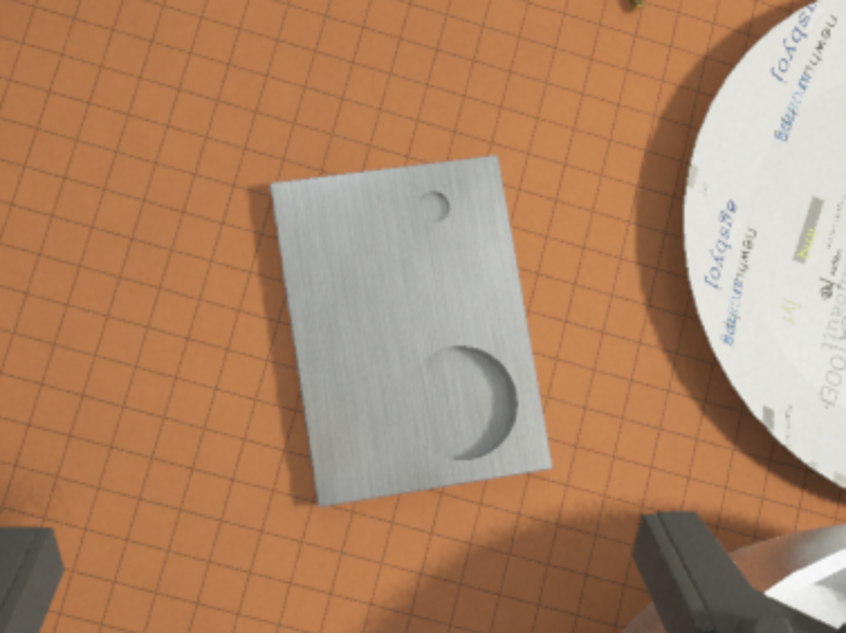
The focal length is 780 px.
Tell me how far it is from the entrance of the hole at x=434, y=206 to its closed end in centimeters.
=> 0.3 centimetres
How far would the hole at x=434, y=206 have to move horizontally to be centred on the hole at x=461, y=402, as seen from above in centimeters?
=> 6.9 centimetres
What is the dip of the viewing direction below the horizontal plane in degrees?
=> 77°
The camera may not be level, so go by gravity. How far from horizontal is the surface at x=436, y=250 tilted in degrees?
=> 0°
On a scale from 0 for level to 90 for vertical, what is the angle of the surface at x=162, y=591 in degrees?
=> 0°
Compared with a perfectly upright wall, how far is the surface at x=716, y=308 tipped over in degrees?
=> 65°
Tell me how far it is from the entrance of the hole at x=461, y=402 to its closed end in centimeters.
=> 0.9 centimetres
